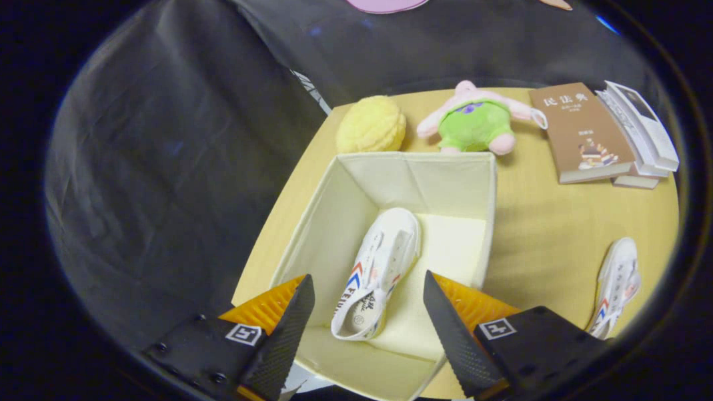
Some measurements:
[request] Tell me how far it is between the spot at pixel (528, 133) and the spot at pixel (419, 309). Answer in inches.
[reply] 16.8
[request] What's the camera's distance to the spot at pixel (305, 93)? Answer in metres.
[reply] 0.786
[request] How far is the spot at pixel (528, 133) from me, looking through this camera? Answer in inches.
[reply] 12.5
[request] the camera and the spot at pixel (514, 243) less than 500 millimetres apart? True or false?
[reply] true
